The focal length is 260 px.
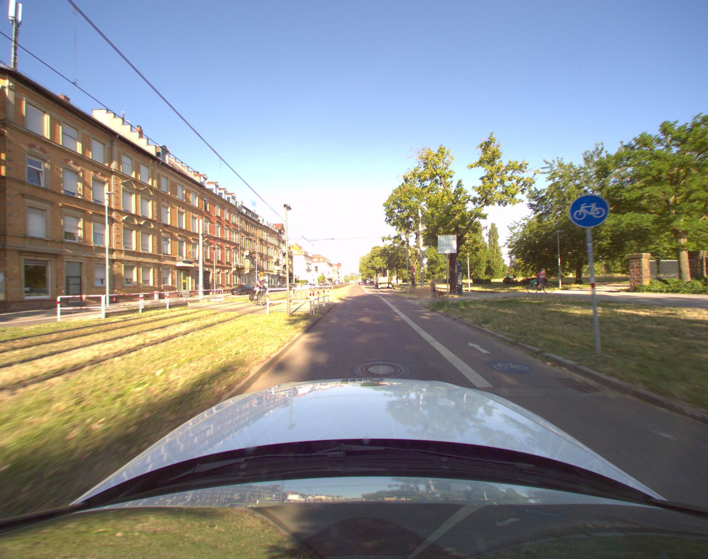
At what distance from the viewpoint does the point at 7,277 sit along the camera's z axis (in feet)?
57.4

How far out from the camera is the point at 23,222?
18.3 metres

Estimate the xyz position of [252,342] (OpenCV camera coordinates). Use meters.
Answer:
(-2.33, 1.40, 5.79)

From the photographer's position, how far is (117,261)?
25.1m

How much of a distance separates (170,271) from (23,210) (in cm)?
1451

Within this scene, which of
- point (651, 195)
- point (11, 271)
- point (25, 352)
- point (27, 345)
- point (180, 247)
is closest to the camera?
point (25, 352)

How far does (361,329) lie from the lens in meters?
8.41

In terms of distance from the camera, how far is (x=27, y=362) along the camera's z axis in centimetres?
490

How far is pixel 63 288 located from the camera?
815 inches

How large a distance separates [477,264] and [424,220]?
2390 cm

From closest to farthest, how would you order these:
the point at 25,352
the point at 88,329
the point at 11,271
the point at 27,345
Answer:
1. the point at 25,352
2. the point at 27,345
3. the point at 88,329
4. the point at 11,271

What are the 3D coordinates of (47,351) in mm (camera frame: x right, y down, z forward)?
(-6837, 1597, 5815)

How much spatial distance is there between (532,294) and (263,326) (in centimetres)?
1654

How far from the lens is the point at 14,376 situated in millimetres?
4067

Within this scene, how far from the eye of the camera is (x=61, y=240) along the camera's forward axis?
2061 centimetres

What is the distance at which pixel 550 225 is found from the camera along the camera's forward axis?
24908mm

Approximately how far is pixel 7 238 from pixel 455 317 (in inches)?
1110

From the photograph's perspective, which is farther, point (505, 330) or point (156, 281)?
point (156, 281)

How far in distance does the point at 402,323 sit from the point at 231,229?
46787mm

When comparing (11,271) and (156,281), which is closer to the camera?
(11,271)

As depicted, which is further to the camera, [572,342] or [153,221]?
[153,221]

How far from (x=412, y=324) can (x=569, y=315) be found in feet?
16.8

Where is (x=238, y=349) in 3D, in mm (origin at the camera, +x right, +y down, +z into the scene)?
(-2365, 1395, 5210)
